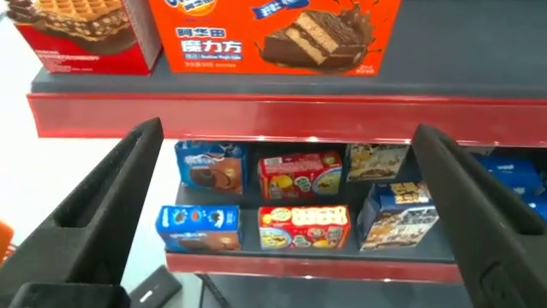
The surface at (228, 201) — depth, in mm? Format: JSON -> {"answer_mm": 687}
depth of the surface at (319, 11)
(Unit: mm) Format: JSON -> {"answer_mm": 245}
quick q: the surface at (94, 234) farther from cam than the surface at (244, 11)? Format: JSON -> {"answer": false}
